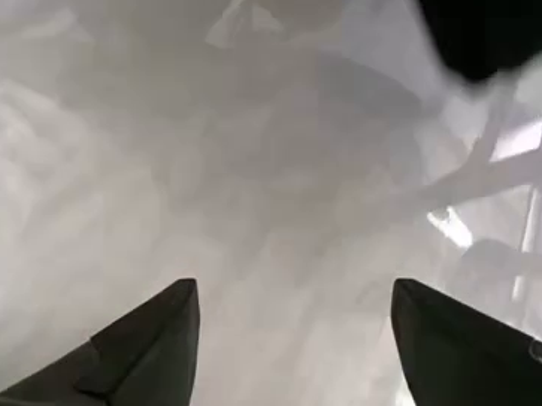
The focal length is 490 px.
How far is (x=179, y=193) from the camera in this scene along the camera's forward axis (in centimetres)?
17.1

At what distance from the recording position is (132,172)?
6.36 inches

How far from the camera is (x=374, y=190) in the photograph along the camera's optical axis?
0.769 feet

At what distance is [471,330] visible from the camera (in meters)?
0.078

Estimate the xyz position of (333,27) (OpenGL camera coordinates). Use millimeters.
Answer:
(32, 89, -250)

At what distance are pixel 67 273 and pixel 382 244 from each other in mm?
142

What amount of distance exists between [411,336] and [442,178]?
0.634 feet

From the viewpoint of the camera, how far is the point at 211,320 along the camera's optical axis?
0.165 meters

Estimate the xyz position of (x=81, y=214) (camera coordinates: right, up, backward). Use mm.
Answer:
(-59, -4, -148)

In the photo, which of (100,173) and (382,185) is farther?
(382,185)

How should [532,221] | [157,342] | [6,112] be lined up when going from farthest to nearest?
1. [532,221]
2. [6,112]
3. [157,342]

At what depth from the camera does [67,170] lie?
0.489ft

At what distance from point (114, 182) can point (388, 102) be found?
16.1cm

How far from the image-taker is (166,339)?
78mm

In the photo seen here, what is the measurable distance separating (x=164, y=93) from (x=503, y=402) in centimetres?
14.9

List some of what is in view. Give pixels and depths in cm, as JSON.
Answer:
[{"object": "table", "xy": [290, 350], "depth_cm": 18.1}]

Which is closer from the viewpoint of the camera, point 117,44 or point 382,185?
point 117,44

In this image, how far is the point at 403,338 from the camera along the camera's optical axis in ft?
0.325
